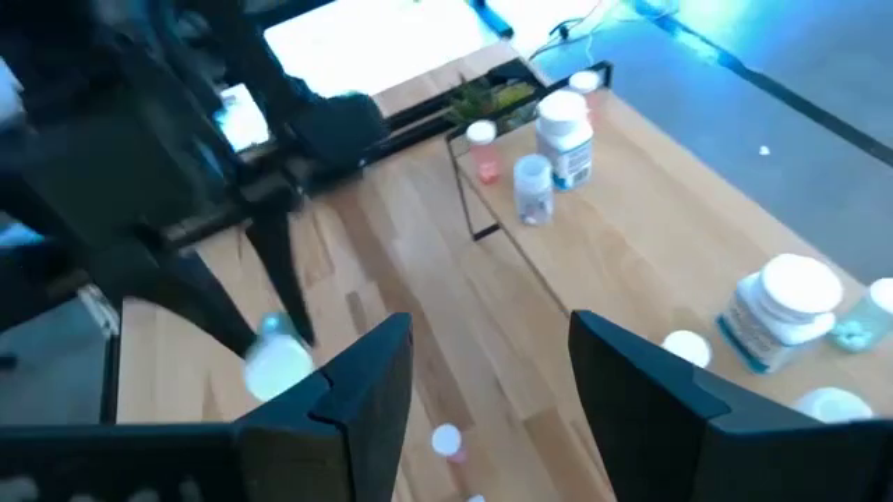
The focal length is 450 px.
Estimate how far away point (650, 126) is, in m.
0.473
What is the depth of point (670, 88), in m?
1.969
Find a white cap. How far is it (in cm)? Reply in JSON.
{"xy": [687, 343], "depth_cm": 27.5}
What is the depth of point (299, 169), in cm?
20.2
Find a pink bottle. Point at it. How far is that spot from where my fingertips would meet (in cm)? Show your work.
Where the fingertips would meet: pixel (498, 328), depth ≈ 10.9 cm
Pink bottle: pixel (482, 130), depth ≈ 42.4 cm
Forward = object depth − fingertip depth = 42.4 − 10.9 = 31.5 cm
Right of the fingertips ≈ 1.5 cm
Down from the fingertips ≈ -13.2 cm
Distance = √(forward² + right² + down²) = √(31.5² + 1.5² + (-13.2)²) = 34.2 cm
